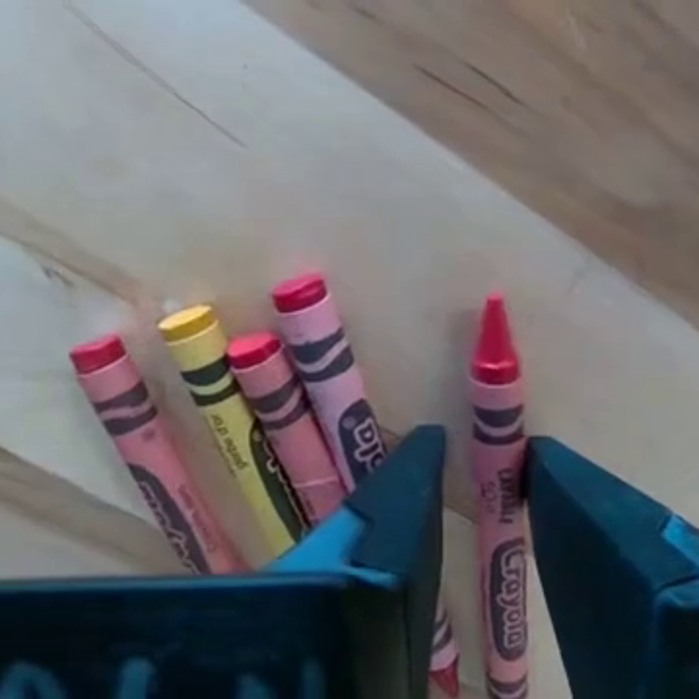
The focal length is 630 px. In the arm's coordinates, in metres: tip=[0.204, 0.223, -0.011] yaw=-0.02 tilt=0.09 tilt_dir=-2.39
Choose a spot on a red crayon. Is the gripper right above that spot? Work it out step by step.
Red crayon: pixel (494, 391)
Where the gripper would land: (497, 457)
Gap right in the picture ~ -0.001 m
Gap up in the picture ~ 0.014 m
Picture right, in the arm's axes = (cos(yaw), sin(yaw)) = (cos(-0.02), sin(-0.02)) = (1.000, -0.020)
Picture up, in the arm's axes = (-sin(yaw), cos(yaw)) = (0.020, 1.000)
Move = gap right * picture right + gap up * picture up = -0.001 * (1.000, -0.020) + 0.014 * (0.020, 1.000) = (-0.001, 0.014) m
Target = tip + move = (0.204, 0.223) + (-0.001, 0.014) = (0.203, 0.237) m
Distance to move = sqrt((-0.001)**2 + 0.014**2) = 0.014 m
Lined up (within 0.02 m)? 0.014 < 0.02, so yes
